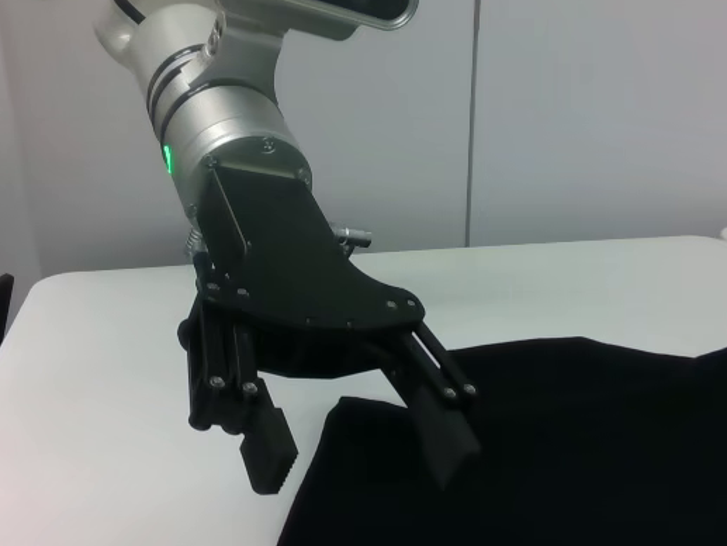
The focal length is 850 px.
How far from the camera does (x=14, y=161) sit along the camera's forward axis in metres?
0.779

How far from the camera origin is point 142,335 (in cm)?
59.7

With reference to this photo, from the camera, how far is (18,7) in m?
0.725

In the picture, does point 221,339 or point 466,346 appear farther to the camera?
point 466,346

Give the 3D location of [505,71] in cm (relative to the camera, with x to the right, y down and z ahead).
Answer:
(12.8, -18.2, 77.1)

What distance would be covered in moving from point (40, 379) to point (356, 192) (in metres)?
0.365

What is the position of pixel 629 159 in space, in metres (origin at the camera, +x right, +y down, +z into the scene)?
(0.252, -0.107, 0.811)

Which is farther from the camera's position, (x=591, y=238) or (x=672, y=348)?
(x=591, y=238)

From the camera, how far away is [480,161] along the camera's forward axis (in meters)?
0.804

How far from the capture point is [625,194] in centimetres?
82.5

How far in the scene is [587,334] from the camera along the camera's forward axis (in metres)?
0.585

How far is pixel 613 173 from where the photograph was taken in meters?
0.815

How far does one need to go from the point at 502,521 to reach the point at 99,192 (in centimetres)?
54.3

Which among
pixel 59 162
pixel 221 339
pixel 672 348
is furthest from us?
pixel 59 162

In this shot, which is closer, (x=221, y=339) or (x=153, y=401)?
(x=221, y=339)

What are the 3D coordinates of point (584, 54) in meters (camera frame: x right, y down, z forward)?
(0.198, -0.196, 0.768)

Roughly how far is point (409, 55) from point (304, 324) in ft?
1.792

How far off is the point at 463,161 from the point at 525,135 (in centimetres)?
6.1

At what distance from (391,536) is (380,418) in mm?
91

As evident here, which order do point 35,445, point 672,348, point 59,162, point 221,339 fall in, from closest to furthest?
point 221,339, point 35,445, point 672,348, point 59,162

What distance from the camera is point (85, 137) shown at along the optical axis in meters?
0.776

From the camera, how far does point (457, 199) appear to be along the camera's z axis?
81.9cm

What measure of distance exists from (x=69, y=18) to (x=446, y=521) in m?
0.555
